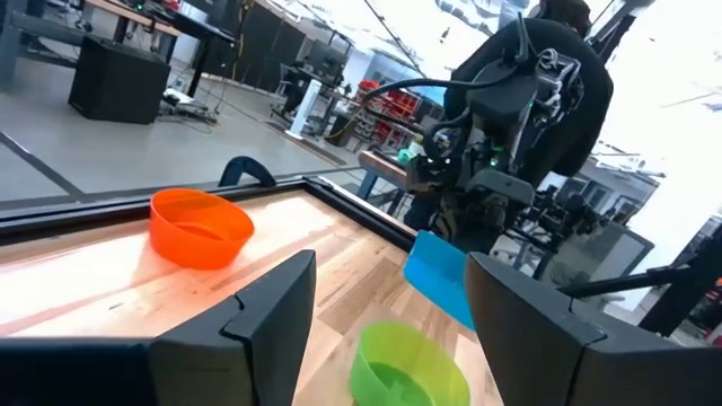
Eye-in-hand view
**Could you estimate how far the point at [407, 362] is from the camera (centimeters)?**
The depth is 41.0 cm.

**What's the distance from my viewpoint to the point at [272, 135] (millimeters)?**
About 5303 mm.

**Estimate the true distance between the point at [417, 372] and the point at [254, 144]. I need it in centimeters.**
About 439.0 cm apart.

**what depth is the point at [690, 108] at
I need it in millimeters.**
Maybe 3833 mm.

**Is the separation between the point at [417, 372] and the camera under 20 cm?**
no

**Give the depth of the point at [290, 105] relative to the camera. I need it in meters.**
Roughly 5.439 m from the viewpoint.

